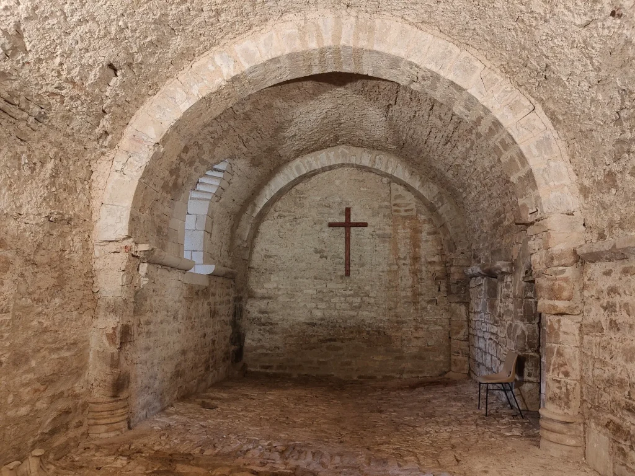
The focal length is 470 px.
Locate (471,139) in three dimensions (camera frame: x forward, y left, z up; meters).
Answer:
(4.77, -1.56, 1.00)

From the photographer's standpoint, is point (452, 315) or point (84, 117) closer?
point (84, 117)

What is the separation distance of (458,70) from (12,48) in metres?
3.01

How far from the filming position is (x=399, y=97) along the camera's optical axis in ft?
16.3

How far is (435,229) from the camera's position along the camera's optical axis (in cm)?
718

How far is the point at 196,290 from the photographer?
543cm

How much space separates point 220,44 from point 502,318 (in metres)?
4.04

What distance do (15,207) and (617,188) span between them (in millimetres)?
3871

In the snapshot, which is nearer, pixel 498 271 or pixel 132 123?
pixel 132 123

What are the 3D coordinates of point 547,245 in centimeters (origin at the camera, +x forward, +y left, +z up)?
(356, -173, -6)

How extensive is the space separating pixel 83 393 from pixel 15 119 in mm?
2053

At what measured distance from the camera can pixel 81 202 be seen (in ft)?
12.1

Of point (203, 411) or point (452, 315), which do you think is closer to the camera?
point (203, 411)

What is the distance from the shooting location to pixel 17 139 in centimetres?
303

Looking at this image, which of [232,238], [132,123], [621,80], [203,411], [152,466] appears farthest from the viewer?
[232,238]

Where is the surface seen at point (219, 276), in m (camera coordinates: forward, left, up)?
(6.23, 1.29, -0.51)

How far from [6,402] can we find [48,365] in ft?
1.25

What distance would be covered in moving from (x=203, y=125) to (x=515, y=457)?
369 centimetres

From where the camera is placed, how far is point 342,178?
24.2 feet

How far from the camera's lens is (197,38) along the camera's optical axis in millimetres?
3562

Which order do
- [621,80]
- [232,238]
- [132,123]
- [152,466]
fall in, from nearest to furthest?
[621,80], [152,466], [132,123], [232,238]

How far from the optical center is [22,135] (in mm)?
3062

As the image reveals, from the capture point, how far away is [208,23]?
11.4 ft
